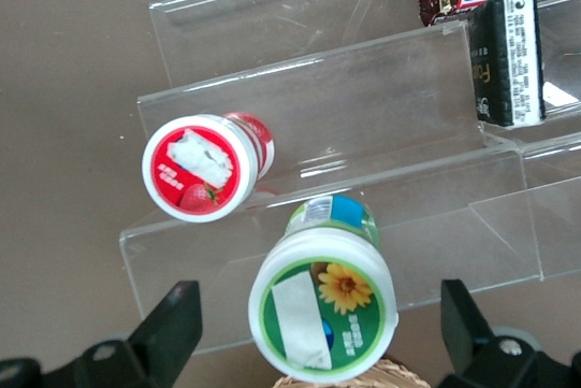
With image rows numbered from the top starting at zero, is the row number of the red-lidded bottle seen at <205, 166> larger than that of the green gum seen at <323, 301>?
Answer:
no
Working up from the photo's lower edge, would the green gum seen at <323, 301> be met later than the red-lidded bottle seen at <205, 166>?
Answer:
no
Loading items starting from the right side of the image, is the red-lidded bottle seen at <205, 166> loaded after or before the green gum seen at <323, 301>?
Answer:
after
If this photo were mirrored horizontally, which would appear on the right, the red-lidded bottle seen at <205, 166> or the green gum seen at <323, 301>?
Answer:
the red-lidded bottle
